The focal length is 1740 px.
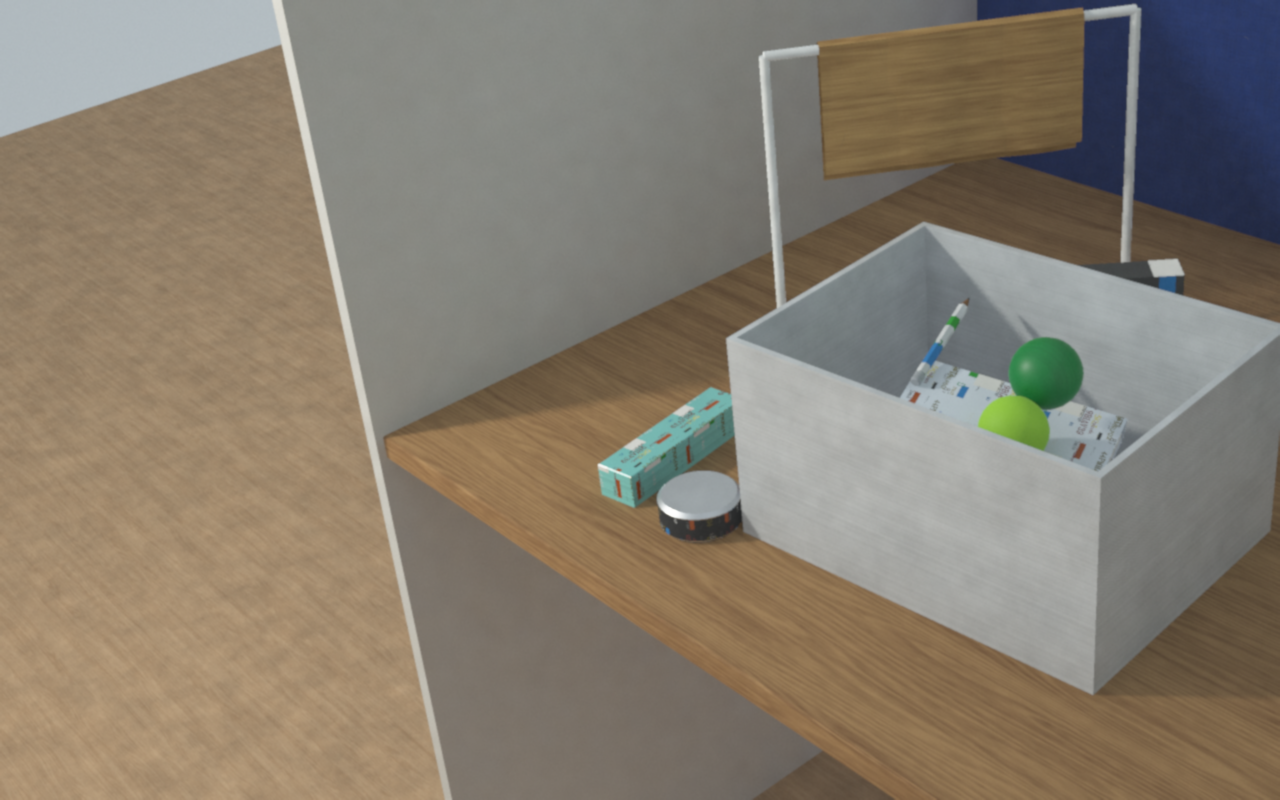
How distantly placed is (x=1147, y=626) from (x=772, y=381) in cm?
39.4

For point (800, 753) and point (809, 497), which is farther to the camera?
point (800, 753)

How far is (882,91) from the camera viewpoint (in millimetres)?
1805

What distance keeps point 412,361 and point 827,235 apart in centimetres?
63.0

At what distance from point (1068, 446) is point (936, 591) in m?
0.186

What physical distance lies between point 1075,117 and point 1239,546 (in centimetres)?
49.9

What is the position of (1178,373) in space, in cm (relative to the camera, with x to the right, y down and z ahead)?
(50.6, -2.5, 163.5)

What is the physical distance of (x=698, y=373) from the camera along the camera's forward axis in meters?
2.017

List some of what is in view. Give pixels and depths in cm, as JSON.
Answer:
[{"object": "box", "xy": [668, 448], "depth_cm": 181.1}, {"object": "can", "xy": [700, 506], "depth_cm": 171.8}]

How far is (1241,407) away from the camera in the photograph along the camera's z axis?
4.966ft

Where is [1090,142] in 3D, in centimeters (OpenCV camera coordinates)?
(59.8, -34.2, 231.0)

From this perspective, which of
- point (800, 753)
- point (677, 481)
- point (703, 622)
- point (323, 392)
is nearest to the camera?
point (703, 622)

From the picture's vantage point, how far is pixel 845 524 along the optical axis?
1.614m

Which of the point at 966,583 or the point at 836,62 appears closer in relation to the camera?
the point at 966,583

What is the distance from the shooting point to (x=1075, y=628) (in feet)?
4.775

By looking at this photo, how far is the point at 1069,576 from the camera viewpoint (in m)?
1.434

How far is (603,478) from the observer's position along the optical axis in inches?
70.98

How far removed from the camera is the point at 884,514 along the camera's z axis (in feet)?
5.146
